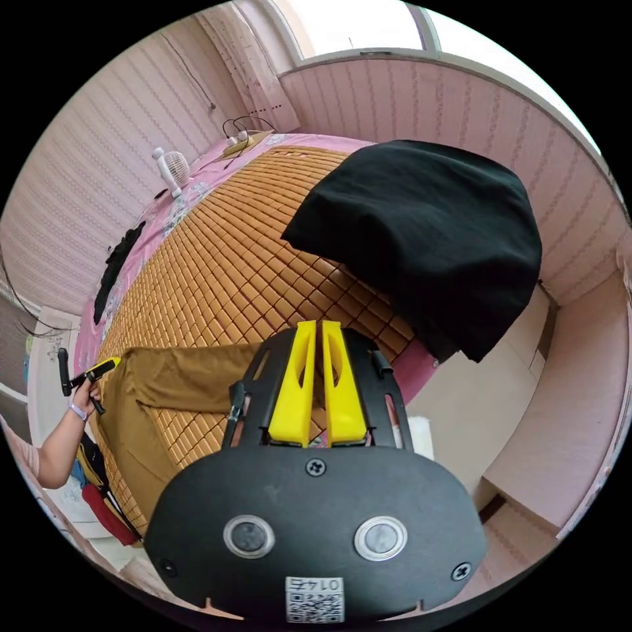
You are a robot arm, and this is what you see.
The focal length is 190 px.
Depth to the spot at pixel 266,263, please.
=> The depth is 0.353 m.
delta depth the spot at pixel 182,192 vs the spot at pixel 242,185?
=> 0.205 m farther.
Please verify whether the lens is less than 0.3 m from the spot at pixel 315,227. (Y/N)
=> Y
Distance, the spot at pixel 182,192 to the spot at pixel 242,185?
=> That's roughly 0.595 m.
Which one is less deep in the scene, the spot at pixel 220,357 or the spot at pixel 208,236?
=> The spot at pixel 220,357 is nearer.
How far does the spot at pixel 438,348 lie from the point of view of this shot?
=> Close to 0.208 m.
